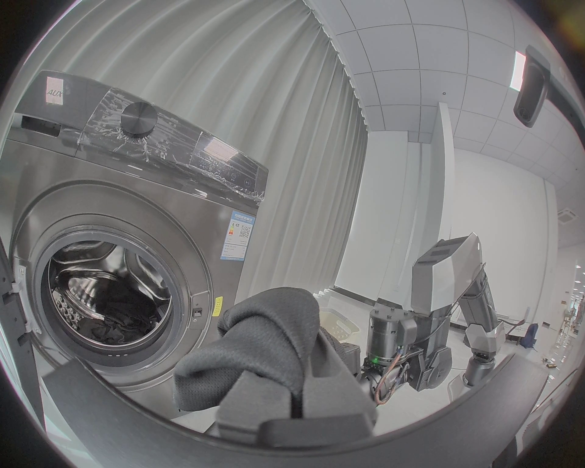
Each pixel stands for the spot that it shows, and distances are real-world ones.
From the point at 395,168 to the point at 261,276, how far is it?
8.522ft

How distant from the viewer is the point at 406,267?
6.780 feet

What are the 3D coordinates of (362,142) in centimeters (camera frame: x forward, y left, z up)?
(221.4, -114.1, 147.4)

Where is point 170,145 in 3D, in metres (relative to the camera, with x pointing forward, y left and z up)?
(0.194, 0.195, 0.142)

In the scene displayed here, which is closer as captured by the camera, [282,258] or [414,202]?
[282,258]

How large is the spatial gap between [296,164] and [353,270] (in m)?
1.893

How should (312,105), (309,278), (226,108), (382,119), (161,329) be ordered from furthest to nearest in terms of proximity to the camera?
(382,119)
(309,278)
(312,105)
(226,108)
(161,329)

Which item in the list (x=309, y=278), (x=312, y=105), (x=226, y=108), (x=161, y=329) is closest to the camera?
(x=161, y=329)

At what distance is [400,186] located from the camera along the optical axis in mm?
2157

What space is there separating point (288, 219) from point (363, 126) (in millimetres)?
2253

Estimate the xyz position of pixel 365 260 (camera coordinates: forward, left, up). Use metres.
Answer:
(2.277, -1.128, -0.413)

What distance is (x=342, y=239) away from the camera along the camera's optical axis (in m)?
2.260

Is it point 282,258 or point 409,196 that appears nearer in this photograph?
point 282,258

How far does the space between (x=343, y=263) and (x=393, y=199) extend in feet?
4.266

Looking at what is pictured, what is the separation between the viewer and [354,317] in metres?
1.566

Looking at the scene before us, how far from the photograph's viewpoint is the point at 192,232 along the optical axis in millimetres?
265

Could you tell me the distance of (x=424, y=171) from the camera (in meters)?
2.056

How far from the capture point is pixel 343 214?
205.4 cm

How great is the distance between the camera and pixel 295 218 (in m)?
1.210

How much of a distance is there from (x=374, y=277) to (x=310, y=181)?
1806 millimetres

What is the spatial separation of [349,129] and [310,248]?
155.2 cm

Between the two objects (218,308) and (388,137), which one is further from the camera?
(388,137)

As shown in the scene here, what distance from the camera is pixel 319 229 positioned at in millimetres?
1564
